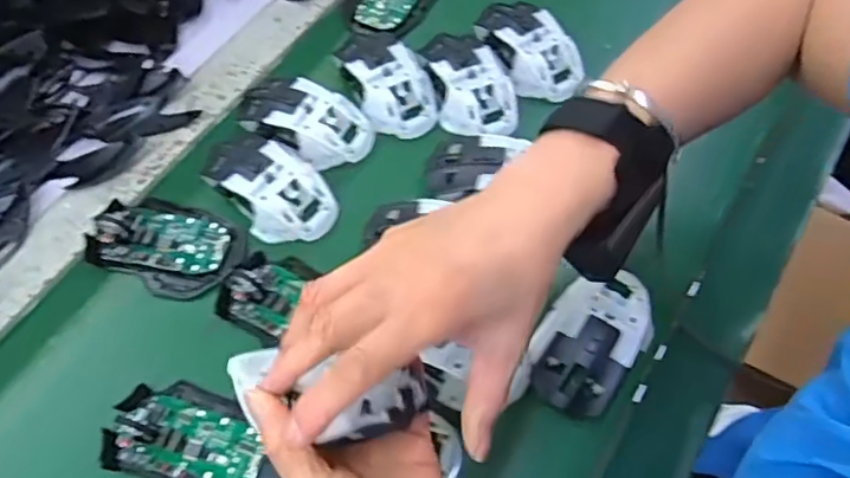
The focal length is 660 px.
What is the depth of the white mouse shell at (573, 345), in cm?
45.7
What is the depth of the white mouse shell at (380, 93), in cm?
56.5
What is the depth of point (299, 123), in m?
0.529
